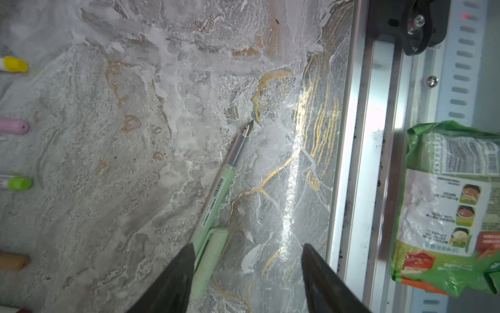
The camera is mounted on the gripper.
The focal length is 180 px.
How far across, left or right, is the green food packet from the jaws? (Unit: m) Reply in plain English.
That's 0.164 m right.
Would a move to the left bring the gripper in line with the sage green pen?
Yes
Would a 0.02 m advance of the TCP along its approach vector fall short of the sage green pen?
Yes
